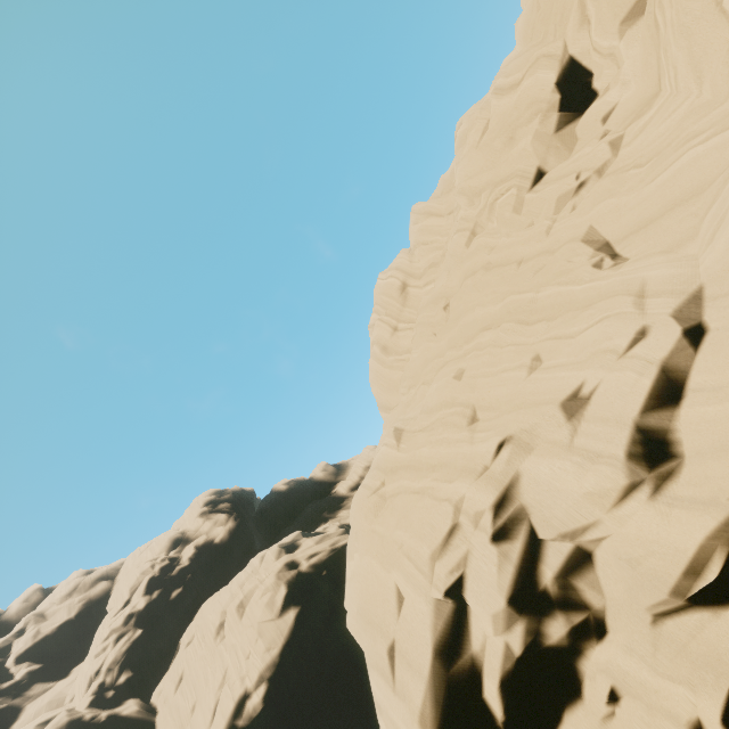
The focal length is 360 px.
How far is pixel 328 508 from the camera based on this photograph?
3039 inches

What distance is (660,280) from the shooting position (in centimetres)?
957

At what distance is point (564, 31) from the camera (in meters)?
14.5

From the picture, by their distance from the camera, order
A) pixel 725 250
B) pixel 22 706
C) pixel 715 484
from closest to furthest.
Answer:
pixel 715 484 < pixel 725 250 < pixel 22 706

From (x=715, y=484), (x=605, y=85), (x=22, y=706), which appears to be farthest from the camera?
(x=22, y=706)

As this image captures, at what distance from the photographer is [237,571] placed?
216ft

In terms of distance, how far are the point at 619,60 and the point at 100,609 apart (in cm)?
9766

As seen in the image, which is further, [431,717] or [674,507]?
[431,717]

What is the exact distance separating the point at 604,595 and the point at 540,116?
55.7 ft

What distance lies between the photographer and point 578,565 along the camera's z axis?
8359mm

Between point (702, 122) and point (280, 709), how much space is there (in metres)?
55.1

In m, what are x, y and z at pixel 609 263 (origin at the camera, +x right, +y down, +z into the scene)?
(7.76, -3.18, 11.52)

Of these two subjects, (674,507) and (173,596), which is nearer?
(674,507)

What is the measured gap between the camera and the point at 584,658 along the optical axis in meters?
8.55

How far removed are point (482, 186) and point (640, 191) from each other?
24.3 feet

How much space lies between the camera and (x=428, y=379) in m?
17.0

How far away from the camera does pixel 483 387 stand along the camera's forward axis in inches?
468

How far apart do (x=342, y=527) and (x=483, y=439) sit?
58430mm

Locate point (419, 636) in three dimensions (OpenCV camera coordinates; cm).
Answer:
(147, 723, 970)

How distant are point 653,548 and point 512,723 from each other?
5.87 metres

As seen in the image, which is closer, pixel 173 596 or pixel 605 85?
pixel 605 85

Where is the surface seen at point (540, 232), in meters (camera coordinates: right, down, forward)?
(7.13, -5.33, 14.77)

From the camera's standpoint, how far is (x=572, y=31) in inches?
560
